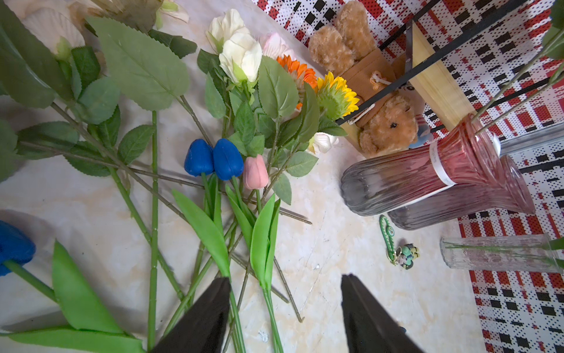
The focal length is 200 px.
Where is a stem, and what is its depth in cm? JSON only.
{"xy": [151, 329], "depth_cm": 18.3}
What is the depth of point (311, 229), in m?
0.337
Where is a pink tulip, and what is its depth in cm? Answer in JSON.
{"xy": [255, 174], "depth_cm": 25.5}
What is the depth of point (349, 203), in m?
0.391
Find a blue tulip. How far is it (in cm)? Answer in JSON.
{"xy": [228, 159], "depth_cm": 23.2}
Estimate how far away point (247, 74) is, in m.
0.286
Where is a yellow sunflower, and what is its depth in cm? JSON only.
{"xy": [337, 99], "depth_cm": 34.6}
